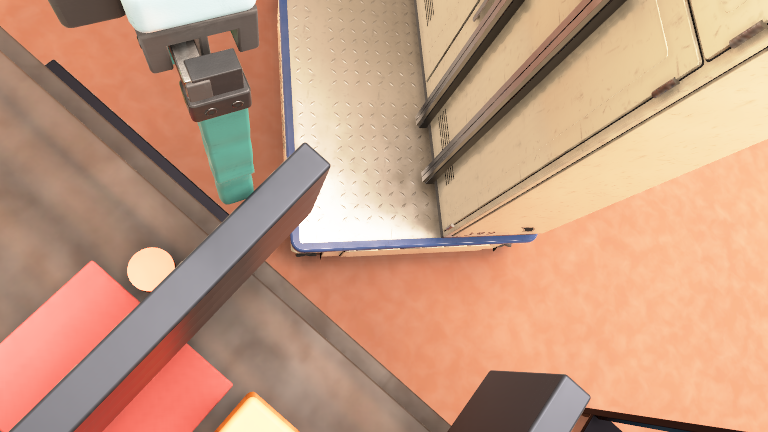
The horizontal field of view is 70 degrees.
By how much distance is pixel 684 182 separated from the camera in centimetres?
166.3

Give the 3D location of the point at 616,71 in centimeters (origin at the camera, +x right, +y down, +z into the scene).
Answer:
(27.3, -17.0, 63.8)

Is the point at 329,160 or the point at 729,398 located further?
the point at 729,398

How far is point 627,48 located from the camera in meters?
0.619

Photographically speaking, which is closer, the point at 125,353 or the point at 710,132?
the point at 125,353

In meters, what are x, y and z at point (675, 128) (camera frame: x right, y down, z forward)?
(0.347, -0.104, 0.648)

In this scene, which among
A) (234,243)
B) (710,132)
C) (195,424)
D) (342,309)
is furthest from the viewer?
(342,309)

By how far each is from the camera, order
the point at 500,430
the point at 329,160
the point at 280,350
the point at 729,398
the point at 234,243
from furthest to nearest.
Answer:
the point at 729,398 → the point at 329,160 → the point at 280,350 → the point at 500,430 → the point at 234,243

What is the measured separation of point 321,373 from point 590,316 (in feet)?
4.194

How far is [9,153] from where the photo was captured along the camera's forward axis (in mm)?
350

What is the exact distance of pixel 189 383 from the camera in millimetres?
339

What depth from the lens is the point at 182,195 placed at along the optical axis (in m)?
0.411

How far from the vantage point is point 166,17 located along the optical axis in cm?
16.3

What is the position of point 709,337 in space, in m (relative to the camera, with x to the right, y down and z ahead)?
(0.927, 0.346, 1.549)

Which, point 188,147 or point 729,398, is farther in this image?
point 729,398

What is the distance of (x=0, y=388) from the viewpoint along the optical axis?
316 millimetres

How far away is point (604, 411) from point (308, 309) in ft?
3.781

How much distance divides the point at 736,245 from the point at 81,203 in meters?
1.815

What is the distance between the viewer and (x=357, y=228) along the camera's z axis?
1.217m

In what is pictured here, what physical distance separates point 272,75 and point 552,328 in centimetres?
99.7

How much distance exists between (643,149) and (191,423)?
0.636 metres

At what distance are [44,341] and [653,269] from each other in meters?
1.576

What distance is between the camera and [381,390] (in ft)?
1.210
